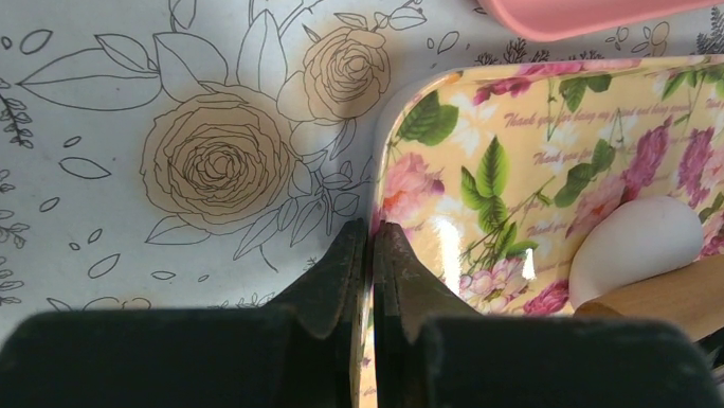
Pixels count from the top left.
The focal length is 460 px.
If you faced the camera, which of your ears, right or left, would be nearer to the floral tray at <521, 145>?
left
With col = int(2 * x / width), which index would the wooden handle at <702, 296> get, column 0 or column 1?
column 1
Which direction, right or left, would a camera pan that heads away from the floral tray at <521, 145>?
left
